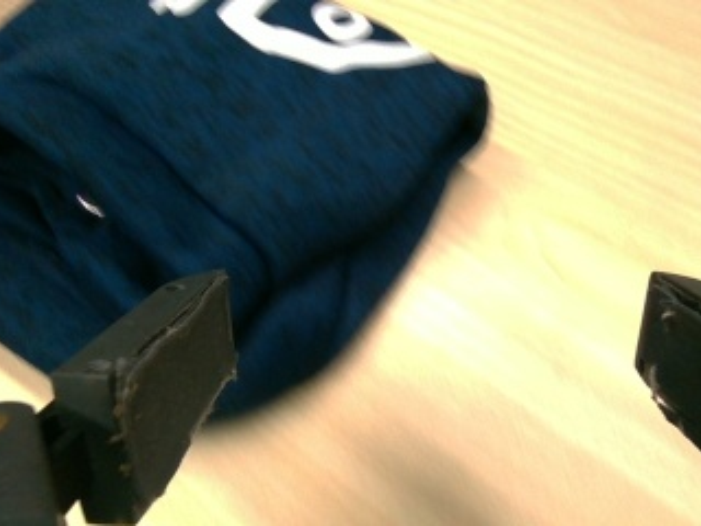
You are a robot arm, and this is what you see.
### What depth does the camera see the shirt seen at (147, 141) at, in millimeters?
162 millimeters

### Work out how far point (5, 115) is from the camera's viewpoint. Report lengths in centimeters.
15.8 centimeters

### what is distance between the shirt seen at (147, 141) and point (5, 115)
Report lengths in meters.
0.042 meters

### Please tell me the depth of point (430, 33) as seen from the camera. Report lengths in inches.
9.9 inches

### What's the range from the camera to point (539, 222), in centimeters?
18.7 centimeters

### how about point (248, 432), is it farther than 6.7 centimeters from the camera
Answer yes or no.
Yes

